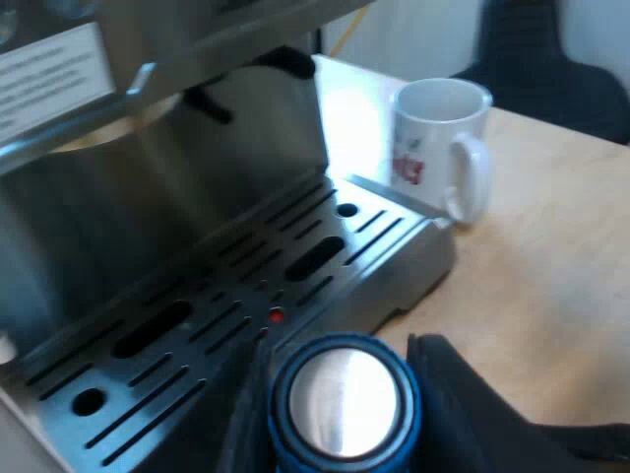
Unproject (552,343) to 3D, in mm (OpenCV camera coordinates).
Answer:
(160, 64, 419)

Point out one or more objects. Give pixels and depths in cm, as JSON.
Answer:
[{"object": "blue tamper", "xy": [345, 402], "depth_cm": 9.9}]

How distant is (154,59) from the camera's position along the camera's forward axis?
21.9 cm

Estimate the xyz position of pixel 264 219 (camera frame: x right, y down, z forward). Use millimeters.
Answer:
(-45, -24, 452)

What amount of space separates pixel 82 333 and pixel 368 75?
1.733ft

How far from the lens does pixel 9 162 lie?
0.194m

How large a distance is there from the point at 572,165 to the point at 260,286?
14.17 inches

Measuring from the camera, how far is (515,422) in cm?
8.3

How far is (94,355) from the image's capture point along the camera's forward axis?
14.07 inches

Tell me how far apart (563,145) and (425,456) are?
58.2 centimetres

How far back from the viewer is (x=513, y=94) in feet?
3.619

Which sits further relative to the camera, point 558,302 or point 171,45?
point 558,302

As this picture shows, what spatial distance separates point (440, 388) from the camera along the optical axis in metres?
0.092

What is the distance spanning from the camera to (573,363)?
405mm

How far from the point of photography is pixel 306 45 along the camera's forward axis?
37.0 centimetres

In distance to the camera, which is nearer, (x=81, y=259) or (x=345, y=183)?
(x=81, y=259)

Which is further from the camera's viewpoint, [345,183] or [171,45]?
[345,183]

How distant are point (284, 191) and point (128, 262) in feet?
0.462
